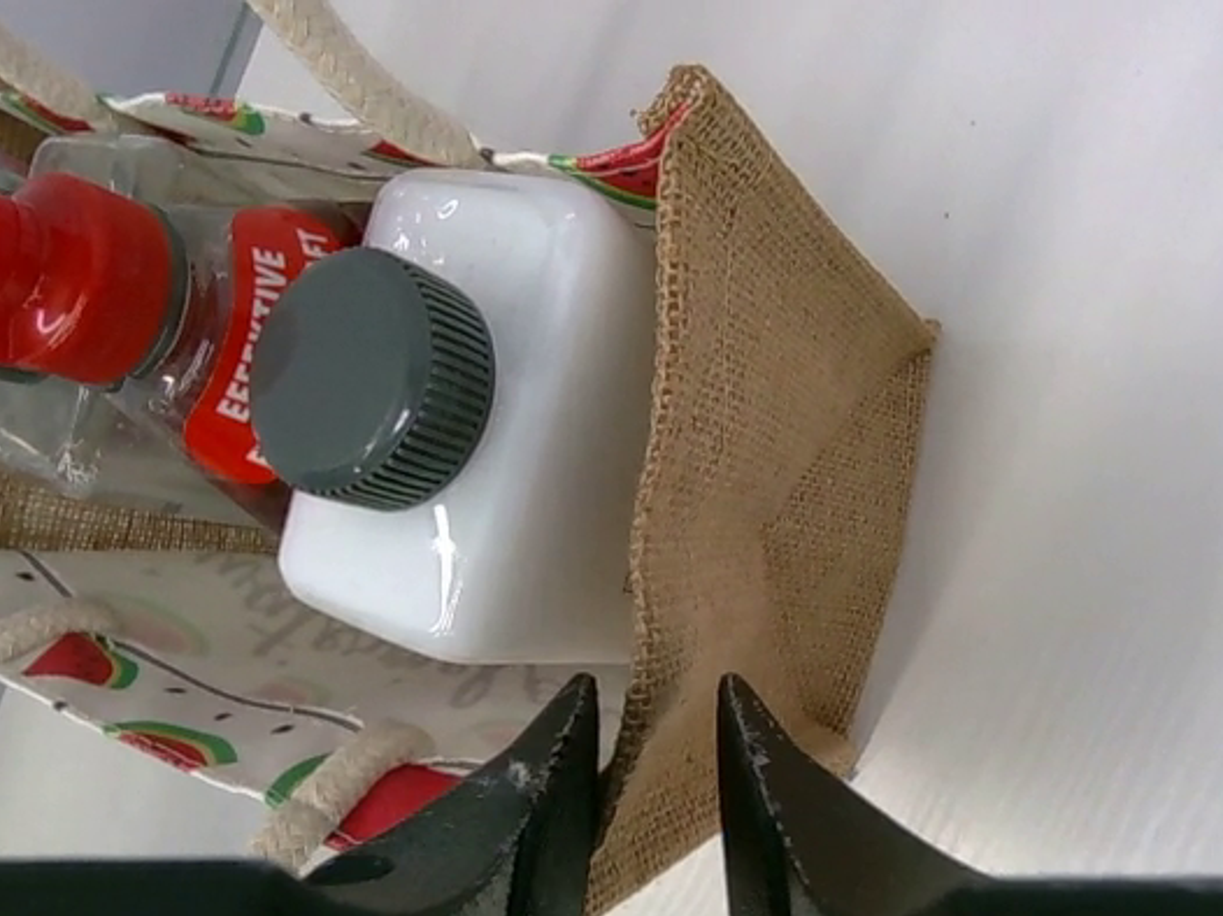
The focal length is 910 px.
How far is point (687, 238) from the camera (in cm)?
13.3
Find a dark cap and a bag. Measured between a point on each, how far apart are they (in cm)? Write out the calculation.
Dark cap: pixel (370, 370), depth ≈ 12.2 cm
Bag: pixel (789, 377), depth ≈ 17.8 cm
Offset across the image ≈ 6.4 cm
Depth offset = 17.8 - 12.2 = 5.6 cm
Distance = sqrt(offset across the image^2 + depth offset^2) = sqrt(6.4^2 + 5.6^2) = 8.5 cm
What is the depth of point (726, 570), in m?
0.169
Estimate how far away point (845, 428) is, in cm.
22.6
